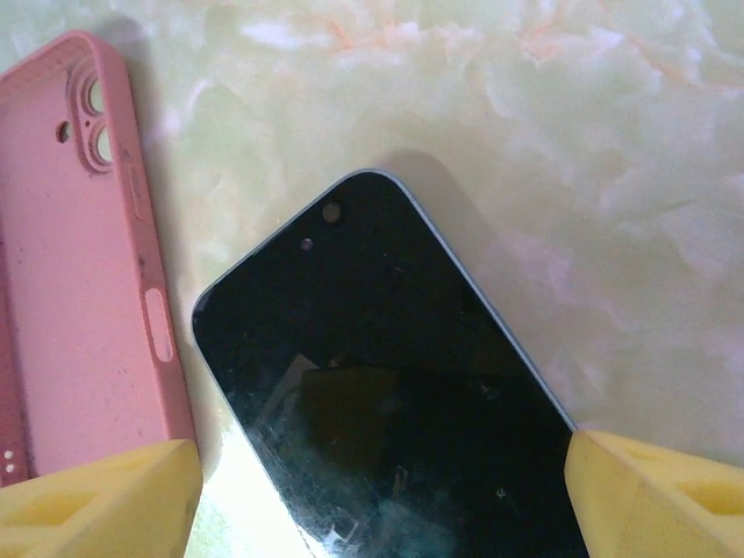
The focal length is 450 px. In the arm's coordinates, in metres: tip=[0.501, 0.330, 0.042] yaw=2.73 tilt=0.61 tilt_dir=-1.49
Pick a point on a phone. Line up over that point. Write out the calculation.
Phone: at (409, 435)
Going straight down, the gripper lands at: (403, 439)
Error right in the picture ≈ 0.002 m
Error up in the picture ≈ 0.001 m
Picture right, in the arm's axes = (cos(yaw), sin(yaw)) = (cos(2.73), sin(2.73)) = (-0.916, 0.400)
Picture up, in the arm's axes = (-sin(yaw), cos(yaw)) = (-0.400, -0.916)
Move = error right * picture right + error up * picture up = 0.002 * (-0.916, 0.400) + 0.001 * (-0.400, -0.916) = (-0.002, 0.000) m
Goal = tip + move = (0.501, 0.330) + (-0.002, 0.000) = (0.499, 0.330) m
Length of the move = sqrt((-0.002)^2 + 0.000^2) = 0.002 m
Lined up before moving (within 0.02 m)? 0.002 < 0.02, so yes
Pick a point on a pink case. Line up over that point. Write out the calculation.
Pink case: at (91, 377)
Going straight down, the gripper lands at: (403, 439)
Error right in the picture ≈ -0.108 m
Error up in the picture ≈ 0.012 m
Picture right, in the arm's axes = (cos(yaw), sin(yaw)) = (cos(2.73), sin(2.73)) = (-0.916, 0.400)
Picture up, in the arm's axes = (-sin(yaw), cos(yaw)) = (-0.400, -0.916)
Move = error right * picture right + error up * picture up = -0.108 * (-0.916, 0.400) + 0.012 * (-0.400, -0.916) = (0.094, -0.054) m
Goal = tip + move = (0.501, 0.330) + (0.094, -0.054) = (0.595, 0.276) m
Length of the move = sqrt(0.094^2 + (-0.054)^2) = 0.108 m
Lined up before moving (within 0.02 m)? 0.108 >= 0.02, so no
